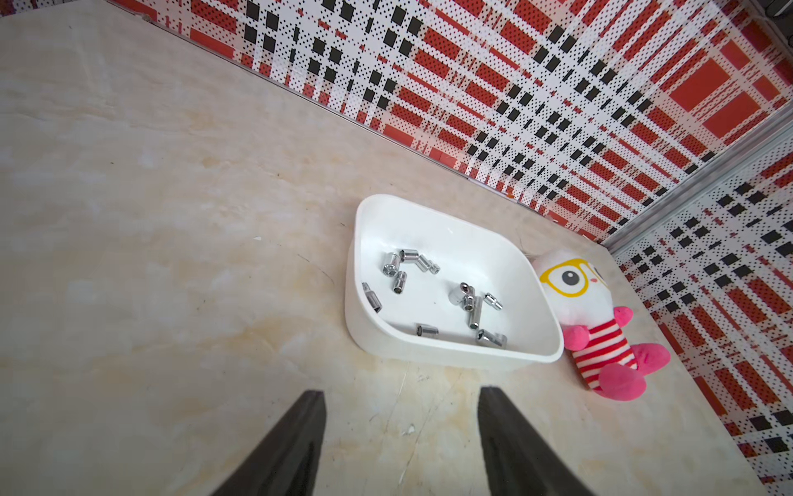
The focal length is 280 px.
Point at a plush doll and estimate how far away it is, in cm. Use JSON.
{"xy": [615, 364], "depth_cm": 34.0}
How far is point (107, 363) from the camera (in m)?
0.179
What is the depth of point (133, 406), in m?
0.173
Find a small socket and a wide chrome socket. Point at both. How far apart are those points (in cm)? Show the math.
Small socket: pixel (400, 280), depth ≈ 32.3 cm
Wide chrome socket: pixel (494, 339), depth ≈ 32.8 cm
Difference in the image plane ≈ 12.8 cm
Depth difference = 32.8 - 32.3 = 0.5 cm
Total distance = √(difference in the image plane² + depth difference²) = √(12.8² + 0.5²) = 12.8 cm
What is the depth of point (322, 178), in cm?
38.9
